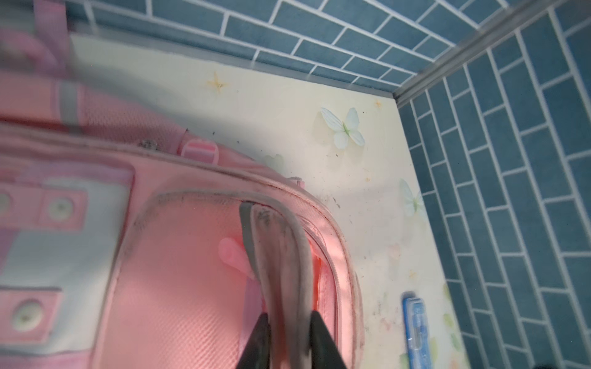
Which side edge of the frame is the blue case located at column 413, row 304 closest to: right or left?
=> Right.
Suppose you stand behind the camera facing the same way. Which shoulder, left or right, is the bag located at column 161, row 240 farther from?
=> Right.
